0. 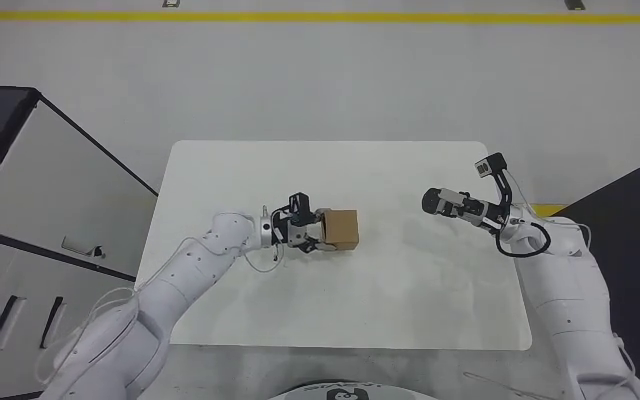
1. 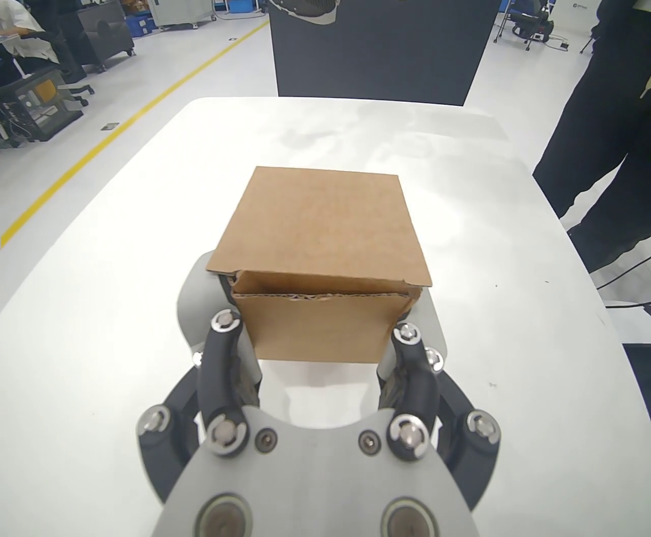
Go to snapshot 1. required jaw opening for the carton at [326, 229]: 84 millimeters
